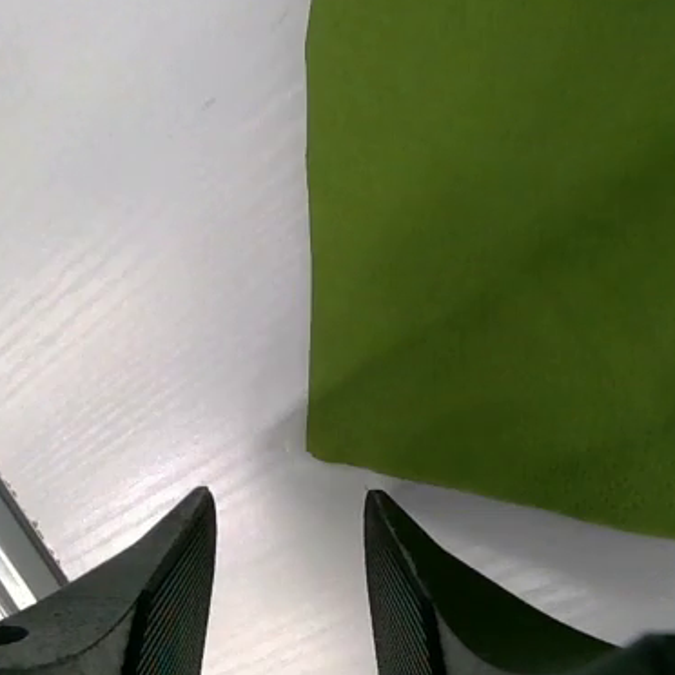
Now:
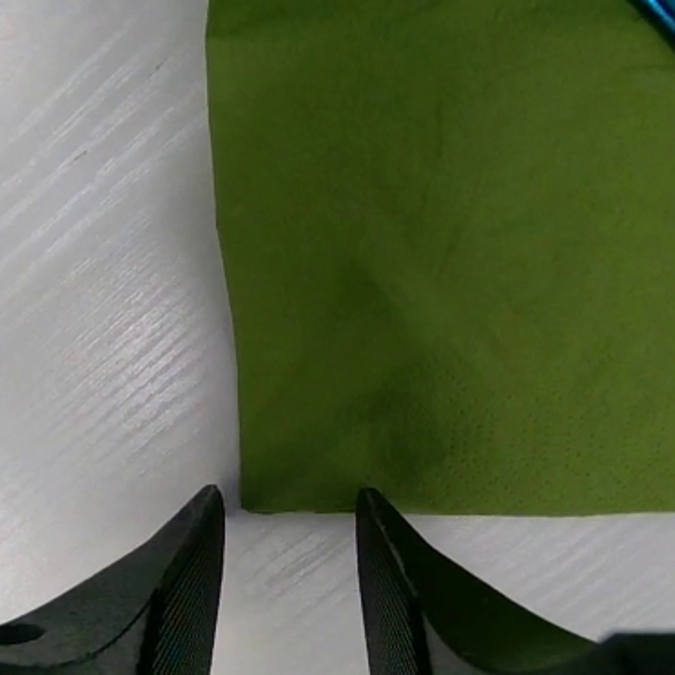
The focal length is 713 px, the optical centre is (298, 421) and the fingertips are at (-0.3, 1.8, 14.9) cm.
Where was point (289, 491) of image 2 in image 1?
[348, 444]
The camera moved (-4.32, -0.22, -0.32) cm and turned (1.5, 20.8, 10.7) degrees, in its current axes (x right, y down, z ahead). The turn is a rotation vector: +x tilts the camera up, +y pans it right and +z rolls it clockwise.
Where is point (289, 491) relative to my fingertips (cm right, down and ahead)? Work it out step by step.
Same point in image 1: (348, 444)
Lens distortion: small
Corrected for the turn = (348, 444) rotated by (-1.5, -20.8, -10.7) degrees = (90, 479)
Parallax in x = 90 − 289 = -199 px
Pixels from centre = 90 − 298 = -208 px
Depth = (focal length × move right − pixels from centre × move ahead) ÷ parallax = (713 × (-4.32) − (-208) × (-0.32)) ÷ (-199) = (-3080.16 − 66.56) ÷ (-199) = -3146.72 ÷ (-199) = 15.8 cm
Right of the camera = (x − centre x) × depth ÷ focal length = (289 − 298) × 15.8 ÷ 713 = -0.2 cm
Down from the camera = (y − centre y) × depth ÷ focal length = (491 − 421) × 15.8 ÷ 713 = 1.6 cm
From the fingertips = (right, down, depth) − fingertips = (-0.2, 1.6, 15.8) − (-0.3, 1.8, 14.9) = (0.1, -0.2, 0.9) cm
Is that point where the fingertips would close? maybe
